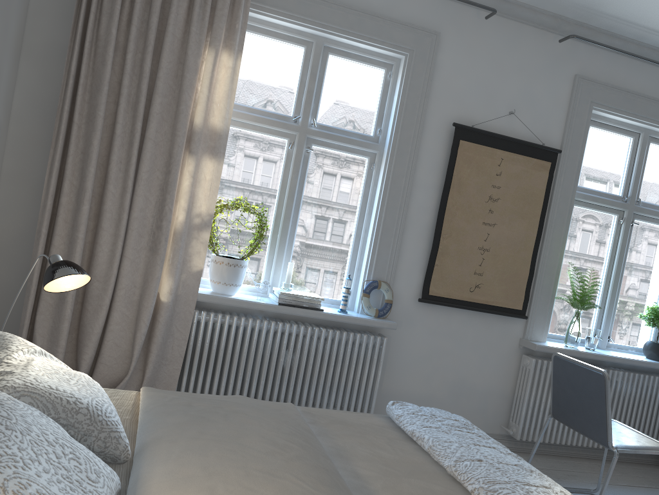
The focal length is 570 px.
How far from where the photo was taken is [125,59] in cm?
286

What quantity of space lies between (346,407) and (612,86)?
2.74m

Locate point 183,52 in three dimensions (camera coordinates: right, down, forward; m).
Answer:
(-0.76, -1.06, 2.96)

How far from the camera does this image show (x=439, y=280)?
11.9 feet

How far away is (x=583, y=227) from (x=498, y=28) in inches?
58.6

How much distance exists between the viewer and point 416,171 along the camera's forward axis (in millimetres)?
3548

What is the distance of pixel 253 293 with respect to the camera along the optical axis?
3.43 meters

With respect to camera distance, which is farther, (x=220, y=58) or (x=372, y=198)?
(x=372, y=198)

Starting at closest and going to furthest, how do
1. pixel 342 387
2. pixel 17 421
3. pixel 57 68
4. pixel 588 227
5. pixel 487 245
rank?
pixel 17 421 → pixel 57 68 → pixel 342 387 → pixel 487 245 → pixel 588 227

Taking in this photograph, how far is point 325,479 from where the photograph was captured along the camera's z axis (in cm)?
137

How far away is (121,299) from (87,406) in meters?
1.59

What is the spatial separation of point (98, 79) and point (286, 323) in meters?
1.61

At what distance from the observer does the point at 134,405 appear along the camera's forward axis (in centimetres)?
183

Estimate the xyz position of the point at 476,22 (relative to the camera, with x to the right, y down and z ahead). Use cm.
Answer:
(92, -147, 357)

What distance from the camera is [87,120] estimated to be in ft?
9.34

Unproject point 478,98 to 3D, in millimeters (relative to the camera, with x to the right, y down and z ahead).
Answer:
(944, -1010, 3614)

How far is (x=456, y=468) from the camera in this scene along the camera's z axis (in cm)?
163

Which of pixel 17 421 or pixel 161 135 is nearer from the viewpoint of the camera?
pixel 17 421

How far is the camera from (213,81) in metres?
2.97

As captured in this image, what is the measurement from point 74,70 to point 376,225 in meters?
1.83

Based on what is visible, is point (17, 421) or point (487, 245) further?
point (487, 245)

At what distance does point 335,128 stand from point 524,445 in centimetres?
245

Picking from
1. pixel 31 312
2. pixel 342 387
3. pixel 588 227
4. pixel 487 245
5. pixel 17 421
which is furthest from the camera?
pixel 588 227
